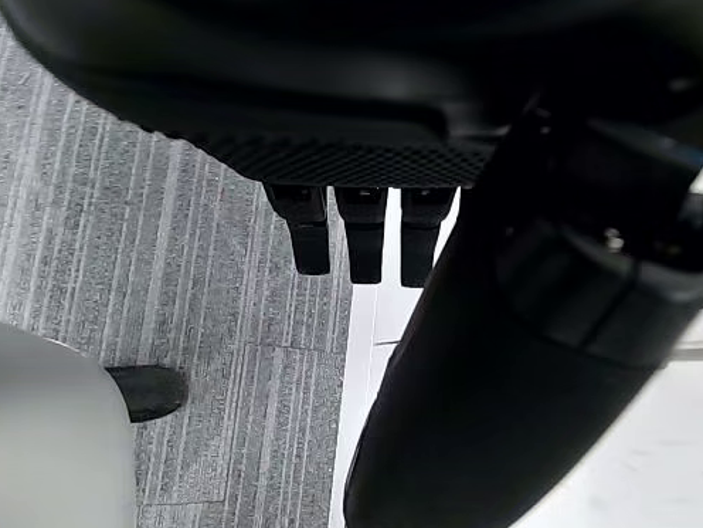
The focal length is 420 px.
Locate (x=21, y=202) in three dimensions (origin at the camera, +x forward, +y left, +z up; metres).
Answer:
(0.544, 0.383, 0.070)

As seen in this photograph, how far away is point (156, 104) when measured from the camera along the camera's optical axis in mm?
55

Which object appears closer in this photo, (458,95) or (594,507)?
(458,95)

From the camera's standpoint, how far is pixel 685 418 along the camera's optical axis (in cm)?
20.2

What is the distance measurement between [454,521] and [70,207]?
2.033 feet

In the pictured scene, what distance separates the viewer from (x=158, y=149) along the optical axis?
0.609 meters

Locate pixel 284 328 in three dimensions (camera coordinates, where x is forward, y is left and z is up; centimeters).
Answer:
(63.0, 9.8, -9.5)

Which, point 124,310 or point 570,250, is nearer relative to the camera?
point 570,250

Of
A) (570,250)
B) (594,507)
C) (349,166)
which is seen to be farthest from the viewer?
(594,507)

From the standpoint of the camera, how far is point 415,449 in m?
0.057

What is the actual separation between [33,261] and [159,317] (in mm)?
146

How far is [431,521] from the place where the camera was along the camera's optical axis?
6.3 cm

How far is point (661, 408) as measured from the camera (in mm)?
214

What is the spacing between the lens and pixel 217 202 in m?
0.626

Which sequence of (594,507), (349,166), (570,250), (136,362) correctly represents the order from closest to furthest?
(570,250) < (349,166) < (594,507) < (136,362)

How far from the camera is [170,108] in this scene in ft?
0.184

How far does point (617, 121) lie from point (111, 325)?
23.81 inches

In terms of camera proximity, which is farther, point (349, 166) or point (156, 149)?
point (156, 149)

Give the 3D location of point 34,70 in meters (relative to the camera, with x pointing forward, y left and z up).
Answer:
(0.576, 0.381, 0.232)

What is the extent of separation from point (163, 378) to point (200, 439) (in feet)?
0.311

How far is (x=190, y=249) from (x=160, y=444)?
0.256 metres

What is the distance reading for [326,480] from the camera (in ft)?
2.005
